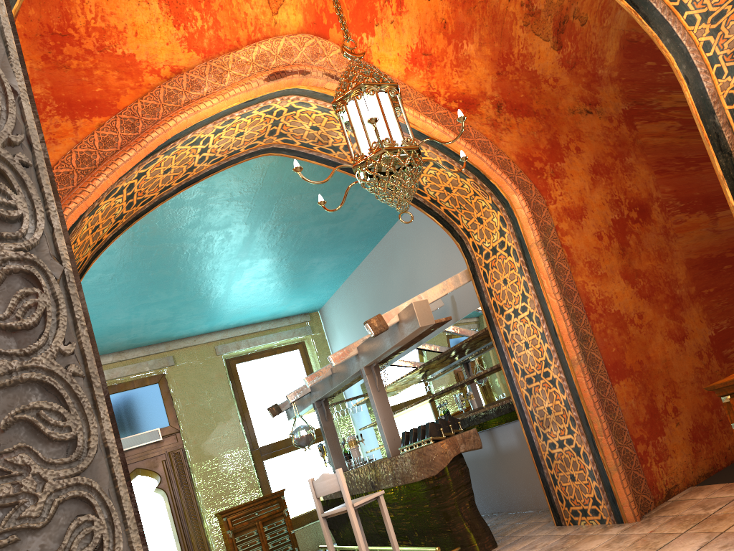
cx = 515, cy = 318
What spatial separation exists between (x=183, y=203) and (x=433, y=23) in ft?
10.3

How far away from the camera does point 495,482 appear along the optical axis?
8.28 m

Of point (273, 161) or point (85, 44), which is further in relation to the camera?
point (273, 161)

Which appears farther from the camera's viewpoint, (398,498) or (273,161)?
(398,498)

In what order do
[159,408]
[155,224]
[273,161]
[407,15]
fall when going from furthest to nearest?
1. [159,408]
2. [155,224]
3. [273,161]
4. [407,15]

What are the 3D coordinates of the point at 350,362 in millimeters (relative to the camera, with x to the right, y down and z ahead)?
(-2008, 533, 7507)

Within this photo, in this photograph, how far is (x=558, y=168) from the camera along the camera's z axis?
6.24 m

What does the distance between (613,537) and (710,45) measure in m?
3.83

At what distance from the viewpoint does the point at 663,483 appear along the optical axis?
18.9 feet

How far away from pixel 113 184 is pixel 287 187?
8.76 ft

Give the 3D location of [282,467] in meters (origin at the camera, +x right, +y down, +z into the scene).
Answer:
(-4.28, 2.77, 11.43)

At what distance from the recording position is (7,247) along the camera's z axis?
860 mm

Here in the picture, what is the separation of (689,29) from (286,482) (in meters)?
10.4

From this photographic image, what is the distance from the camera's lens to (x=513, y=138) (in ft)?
19.8

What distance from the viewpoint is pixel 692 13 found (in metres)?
3.88

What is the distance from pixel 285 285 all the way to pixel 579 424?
6447mm

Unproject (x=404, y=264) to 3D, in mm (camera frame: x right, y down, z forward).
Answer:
(-1652, -820, 9127)

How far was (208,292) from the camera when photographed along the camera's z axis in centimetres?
917

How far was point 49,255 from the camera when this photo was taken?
889 mm

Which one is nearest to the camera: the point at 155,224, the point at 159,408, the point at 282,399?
the point at 155,224

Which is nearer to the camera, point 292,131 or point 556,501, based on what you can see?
point 292,131

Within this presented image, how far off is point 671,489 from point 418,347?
4637 mm

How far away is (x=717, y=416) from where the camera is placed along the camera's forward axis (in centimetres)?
642
